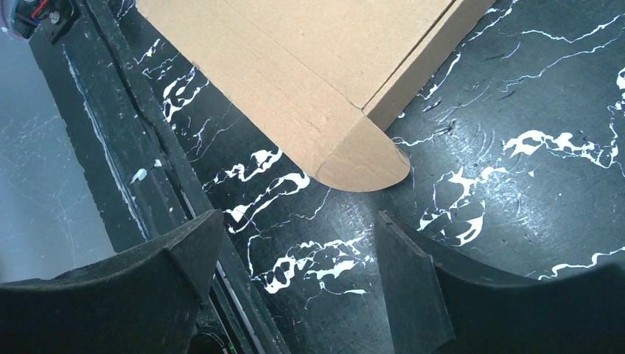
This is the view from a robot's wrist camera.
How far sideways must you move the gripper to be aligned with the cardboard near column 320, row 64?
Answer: right: 15 mm
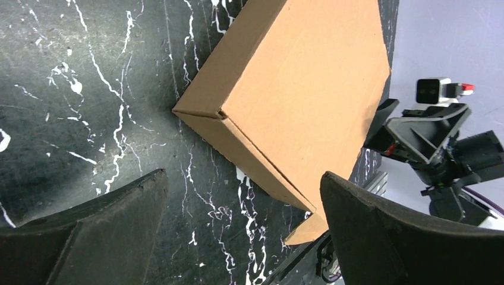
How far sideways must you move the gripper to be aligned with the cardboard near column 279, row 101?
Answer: right: 27 mm
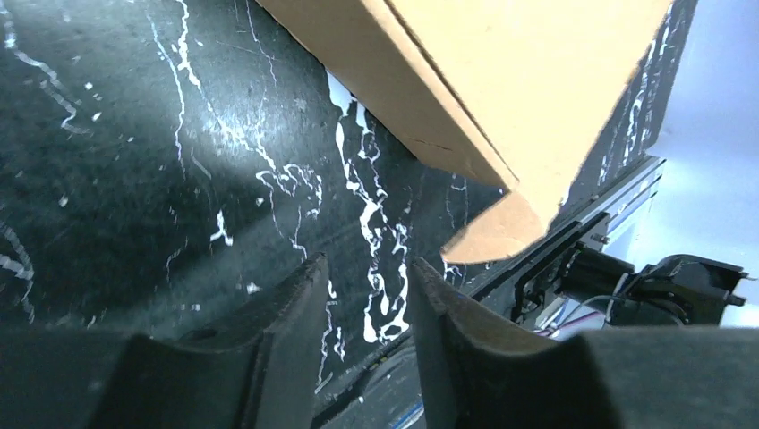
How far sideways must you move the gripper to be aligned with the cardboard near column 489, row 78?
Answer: right: 46 mm
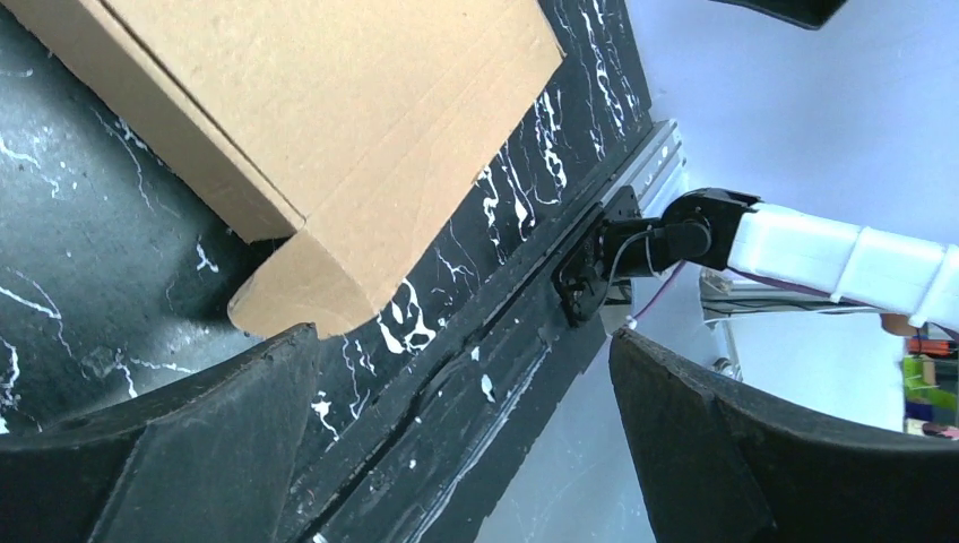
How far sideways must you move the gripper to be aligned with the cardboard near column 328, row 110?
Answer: left: 65 mm
